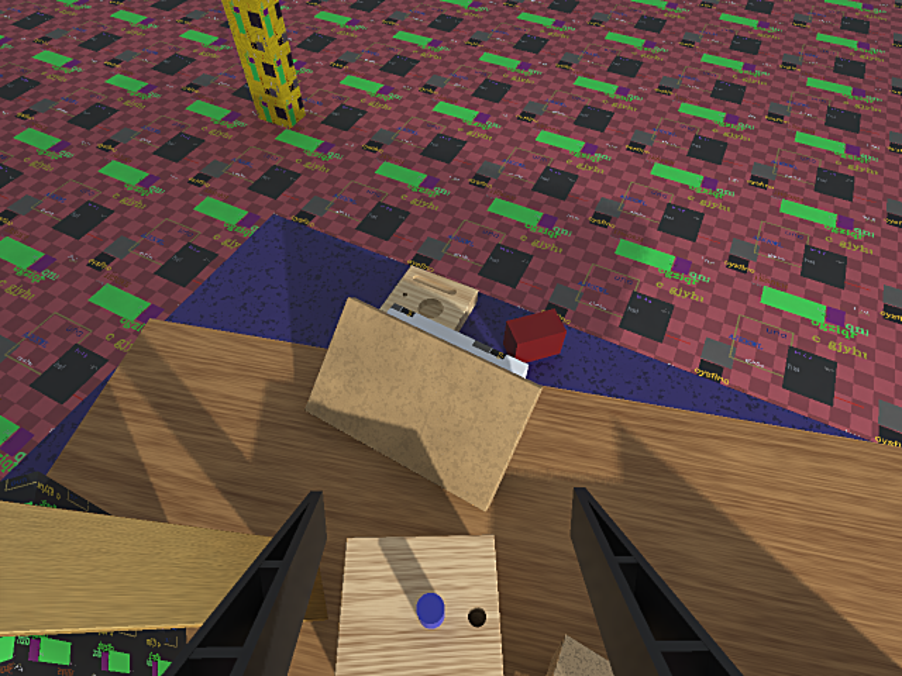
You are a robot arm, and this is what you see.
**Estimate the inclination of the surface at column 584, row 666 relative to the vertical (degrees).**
57

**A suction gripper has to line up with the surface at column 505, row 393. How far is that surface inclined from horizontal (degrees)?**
40

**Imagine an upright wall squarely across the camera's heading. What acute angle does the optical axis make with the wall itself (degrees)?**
35

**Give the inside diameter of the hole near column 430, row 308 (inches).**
1

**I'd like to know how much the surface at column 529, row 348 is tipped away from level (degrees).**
89

